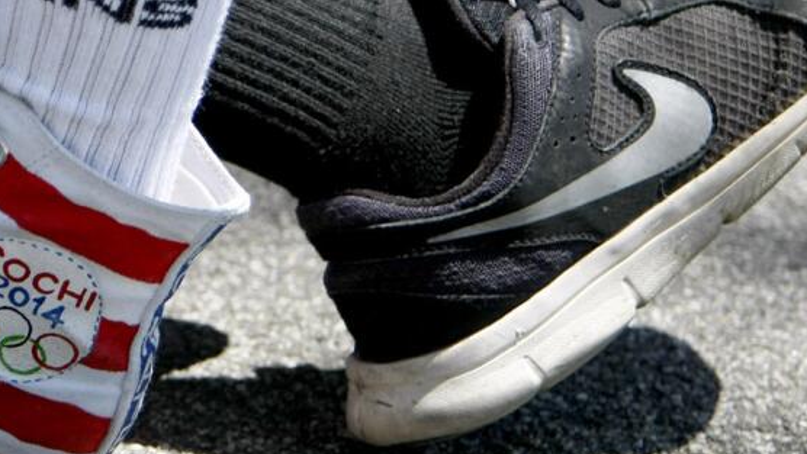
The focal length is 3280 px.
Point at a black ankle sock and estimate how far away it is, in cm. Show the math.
Location: (346, 84)
Edge pixels: (218, 48), (495, 126)
Size in the image = √((495 − 218)² + (126 − 48)²) = 288 px
Actual size ≈ 9.7 cm
Depth = focal length × actual size / size in the image = 3280 × 9.7 / 288 = 110.5 cm
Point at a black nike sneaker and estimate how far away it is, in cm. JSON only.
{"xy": [614, 134], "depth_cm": 110.7}
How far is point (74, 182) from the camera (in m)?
1.01
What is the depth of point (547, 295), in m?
1.09
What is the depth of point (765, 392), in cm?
117.7
